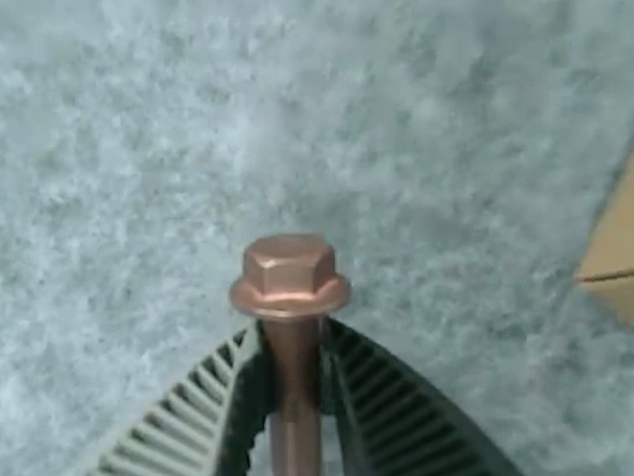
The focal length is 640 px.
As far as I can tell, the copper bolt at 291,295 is 11.4 cm from the camera.
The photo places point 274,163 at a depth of 14.4 cm.
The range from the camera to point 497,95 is 15.2 cm.
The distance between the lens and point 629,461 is 14.1 cm.
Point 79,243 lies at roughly 13.7 cm from the camera.
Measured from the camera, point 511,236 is 14.7 cm away.
